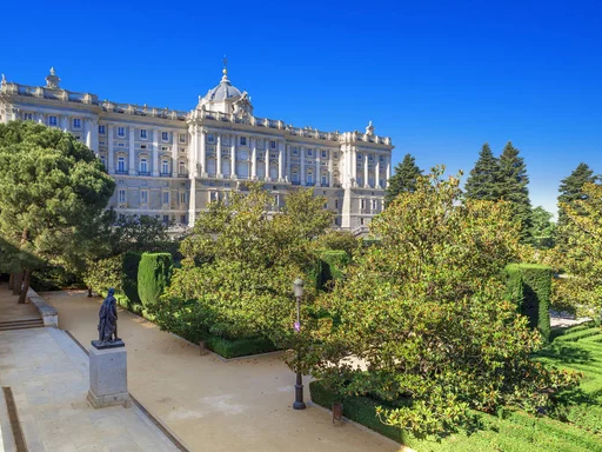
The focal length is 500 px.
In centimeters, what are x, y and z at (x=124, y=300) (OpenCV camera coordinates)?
(-1002, 423, 2852)

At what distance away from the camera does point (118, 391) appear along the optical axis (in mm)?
13018

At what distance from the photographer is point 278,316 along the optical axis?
17740mm

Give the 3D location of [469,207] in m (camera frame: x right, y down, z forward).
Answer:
(4.40, -0.48, 12.94)

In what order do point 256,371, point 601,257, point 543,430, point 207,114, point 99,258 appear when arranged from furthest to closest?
point 207,114
point 99,258
point 601,257
point 256,371
point 543,430

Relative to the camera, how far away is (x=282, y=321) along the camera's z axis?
17392 mm

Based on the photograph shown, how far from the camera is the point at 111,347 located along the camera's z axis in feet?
42.8

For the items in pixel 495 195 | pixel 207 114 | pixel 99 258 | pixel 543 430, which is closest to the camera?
pixel 543 430

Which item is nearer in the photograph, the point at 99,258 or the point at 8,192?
the point at 8,192

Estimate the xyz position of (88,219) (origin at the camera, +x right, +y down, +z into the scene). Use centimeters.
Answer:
(-1068, -33, 2539)

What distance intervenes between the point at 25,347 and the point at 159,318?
4.98m

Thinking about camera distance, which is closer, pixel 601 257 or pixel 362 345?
pixel 362 345

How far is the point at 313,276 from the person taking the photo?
1140 inches

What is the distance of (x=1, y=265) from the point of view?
24.4 m

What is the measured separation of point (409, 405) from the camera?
11636 mm

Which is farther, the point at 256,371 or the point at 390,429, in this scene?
the point at 256,371

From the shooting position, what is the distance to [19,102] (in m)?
49.4

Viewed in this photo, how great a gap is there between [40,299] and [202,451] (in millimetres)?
19092

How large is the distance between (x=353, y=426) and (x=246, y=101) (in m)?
59.8

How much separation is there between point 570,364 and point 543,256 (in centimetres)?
960

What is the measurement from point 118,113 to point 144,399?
1947 inches

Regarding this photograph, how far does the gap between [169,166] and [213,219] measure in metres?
43.5

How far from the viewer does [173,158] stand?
61.4 m
